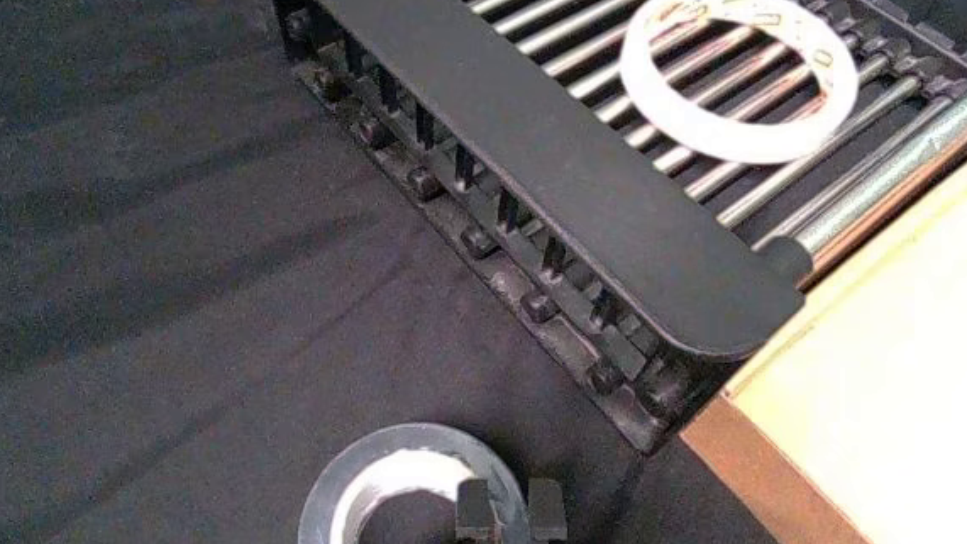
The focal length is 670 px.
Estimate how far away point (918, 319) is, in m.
0.237
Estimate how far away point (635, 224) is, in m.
0.144
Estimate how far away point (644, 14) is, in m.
0.274
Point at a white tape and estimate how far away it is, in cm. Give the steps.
Location: (712, 134)
Edge pixels: (625, 36), (850, 111)
Apparent size = √((850 − 625)² + (111 − 36)²) = 237 px
Physical size ≈ 9.1 cm
Depth = focal length × physical size / apparent size = 670 × 9.1 / 237 = 25.7 cm
